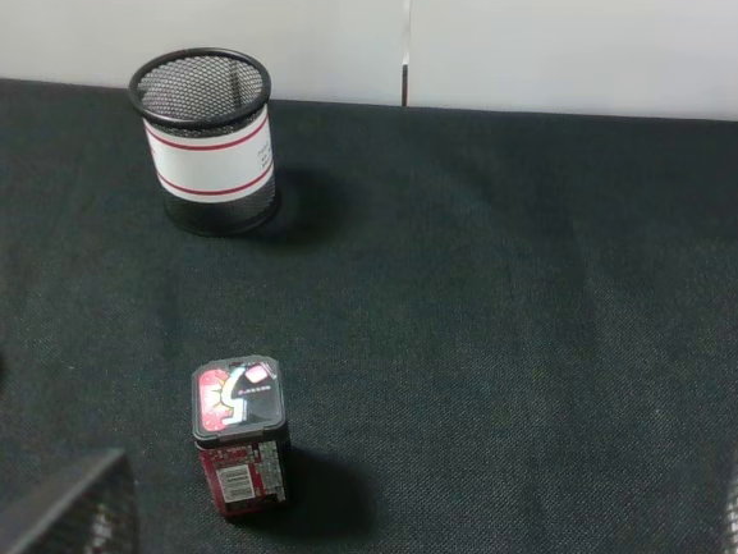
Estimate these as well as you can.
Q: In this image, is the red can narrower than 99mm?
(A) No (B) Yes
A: (B) Yes
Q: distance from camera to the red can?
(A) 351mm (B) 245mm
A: (A) 351mm
